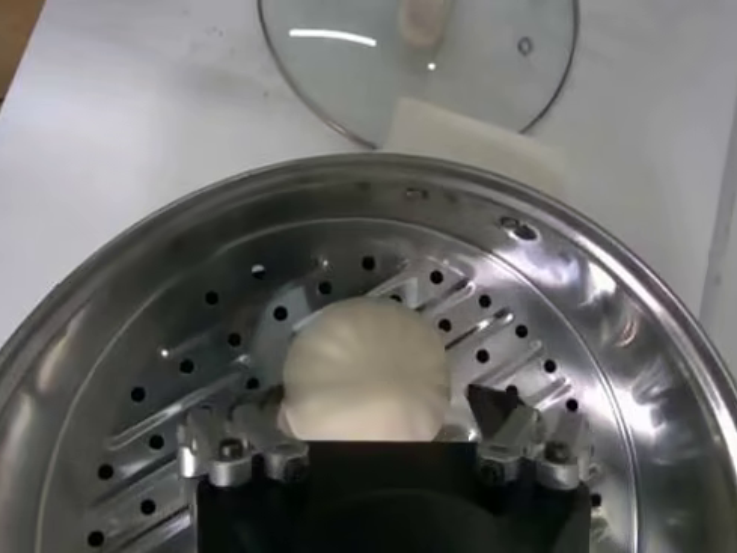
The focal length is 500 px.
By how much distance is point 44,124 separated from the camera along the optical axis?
1.230 ft

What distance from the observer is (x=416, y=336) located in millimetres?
242

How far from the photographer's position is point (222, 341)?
23.6 centimetres

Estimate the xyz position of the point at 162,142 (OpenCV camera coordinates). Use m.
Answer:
(-0.162, -0.105, 0.387)

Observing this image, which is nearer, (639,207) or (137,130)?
(137,130)

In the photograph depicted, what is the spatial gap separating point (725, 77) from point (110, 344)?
0.564 m

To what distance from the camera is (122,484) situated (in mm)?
218

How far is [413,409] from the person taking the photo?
23.2 cm

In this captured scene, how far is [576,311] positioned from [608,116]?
280mm

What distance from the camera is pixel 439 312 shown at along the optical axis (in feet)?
0.845

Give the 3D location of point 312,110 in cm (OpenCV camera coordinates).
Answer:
(-4.6, -13.6, 41.0)

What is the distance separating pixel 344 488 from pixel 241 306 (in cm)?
12.8

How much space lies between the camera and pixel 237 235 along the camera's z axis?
0.794 ft

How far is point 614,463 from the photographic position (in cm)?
24.9

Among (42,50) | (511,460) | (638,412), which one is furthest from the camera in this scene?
(42,50)

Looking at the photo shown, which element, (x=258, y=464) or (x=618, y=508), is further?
(x=618, y=508)

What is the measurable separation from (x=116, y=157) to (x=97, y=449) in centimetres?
25.0

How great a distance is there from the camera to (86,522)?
0.207m

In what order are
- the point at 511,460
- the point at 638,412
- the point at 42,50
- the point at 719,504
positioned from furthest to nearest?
the point at 42,50
the point at 638,412
the point at 719,504
the point at 511,460

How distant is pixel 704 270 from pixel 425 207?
334mm

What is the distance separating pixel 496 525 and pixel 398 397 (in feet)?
0.342

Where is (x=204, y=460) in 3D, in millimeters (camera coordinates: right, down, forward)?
(-49, 54, 146)

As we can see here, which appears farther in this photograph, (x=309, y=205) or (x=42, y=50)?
(x=42, y=50)
